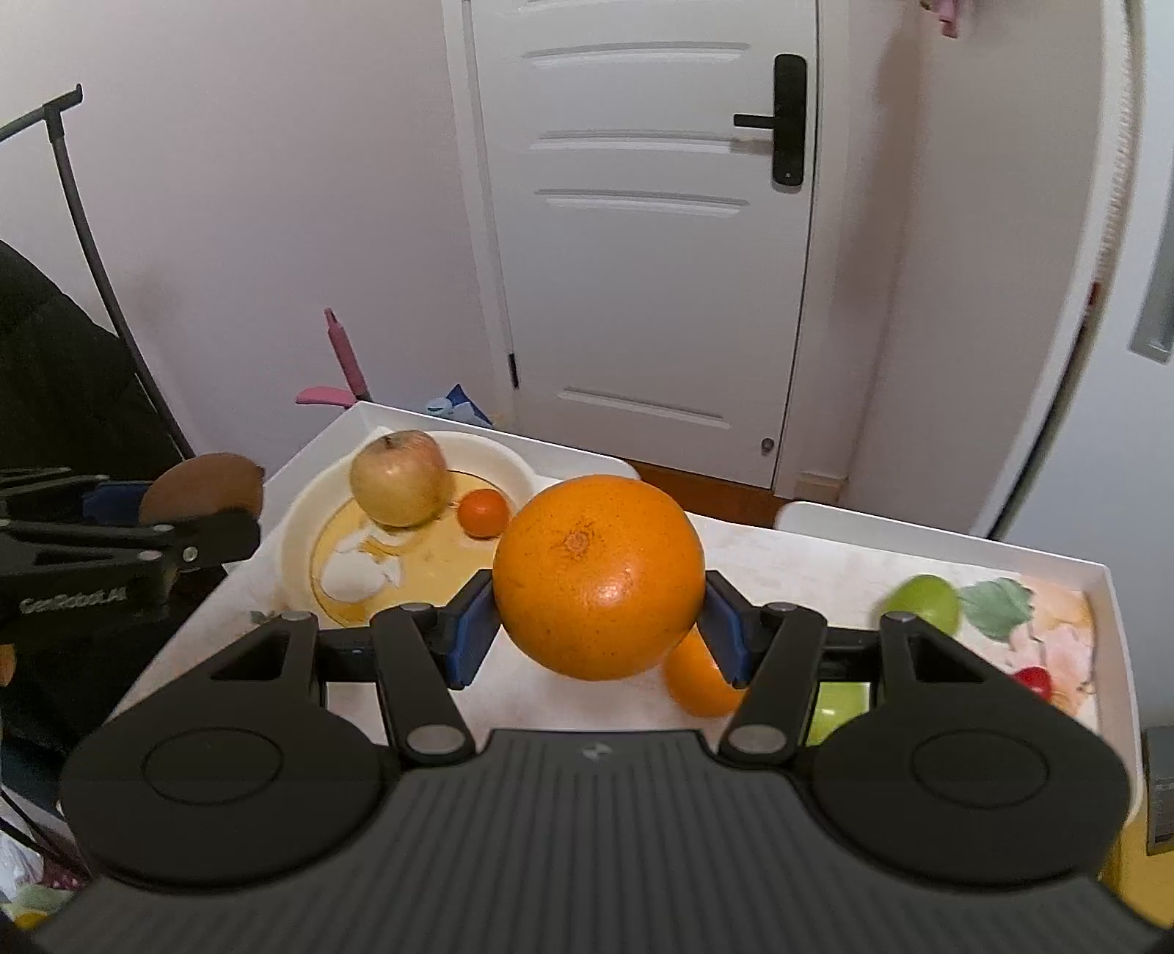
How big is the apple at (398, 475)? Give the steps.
True size ≈ 6.9 cm
Edge pixels: (383, 437), (419, 527)
Size in pixels = sqrt((419 - 383)^2 + (527 - 437)^2) = 97 px
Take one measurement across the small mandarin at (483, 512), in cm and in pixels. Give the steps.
True size ≈ 3.7 cm
Edge pixels: (483, 486), (483, 540)
Size in pixels = 540 - 486 = 54 px
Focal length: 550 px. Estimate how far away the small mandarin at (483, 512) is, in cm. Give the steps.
Depth = focal length * true size / size in pixels = 550 * 3.7 / 54 = 37.7 cm
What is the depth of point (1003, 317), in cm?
36.8
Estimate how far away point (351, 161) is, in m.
0.874
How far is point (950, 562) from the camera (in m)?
0.321
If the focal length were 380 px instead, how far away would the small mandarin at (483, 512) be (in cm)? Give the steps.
Depth = focal length * true size / size in pixels = 380 * 3.7 / 54 = 26.0 cm
